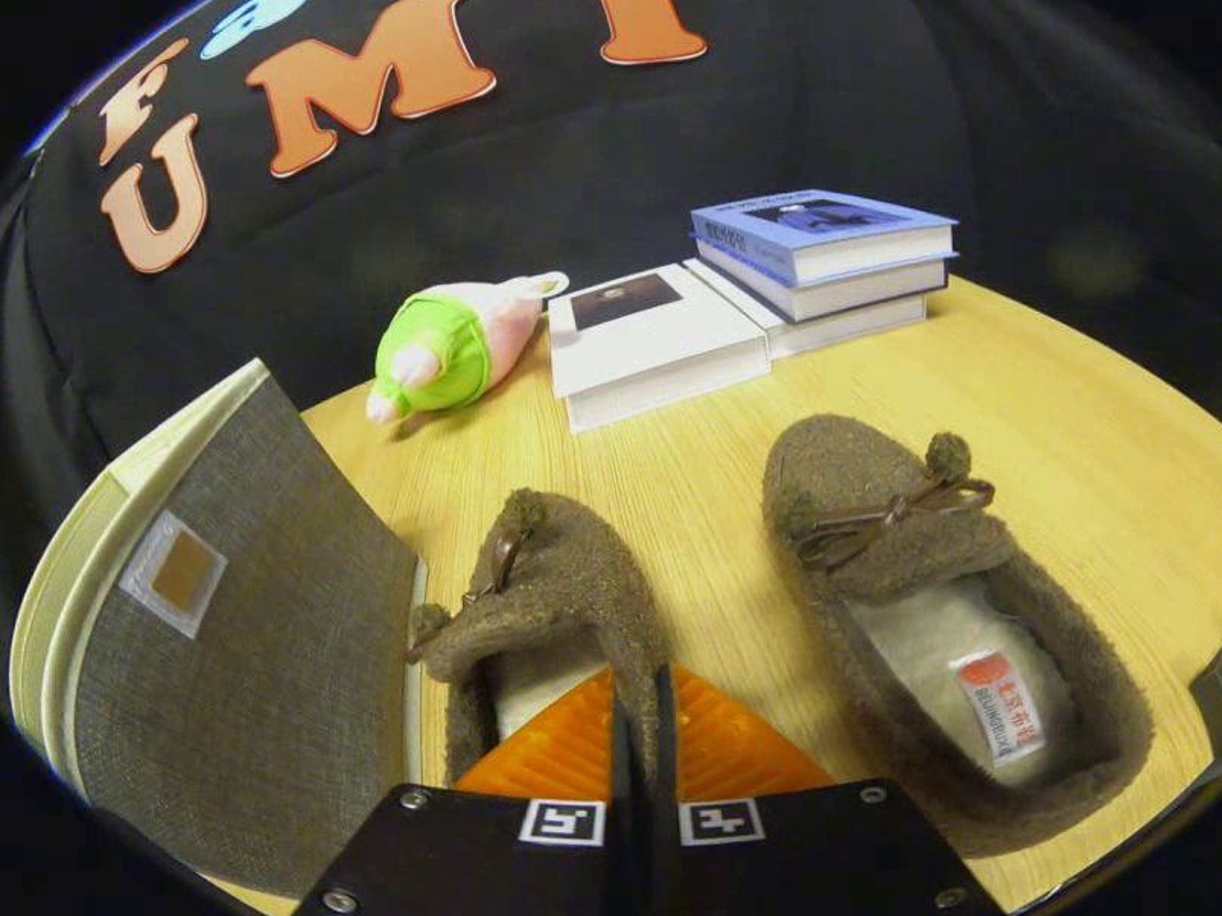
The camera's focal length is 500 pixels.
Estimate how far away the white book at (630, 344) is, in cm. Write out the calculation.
Actual size ≈ 16.1 cm
Opposite edges: (553, 369), (741, 310)
Size in the image = √((741 − 553)² + (369 − 310)²) = 197 px
Distance from the camera = focal length × actual size ÷ size in the image = 500 × 16.1 ÷ 197 = 40.9 cm
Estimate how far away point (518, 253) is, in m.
0.647
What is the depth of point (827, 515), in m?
0.151
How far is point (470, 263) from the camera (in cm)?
64.0
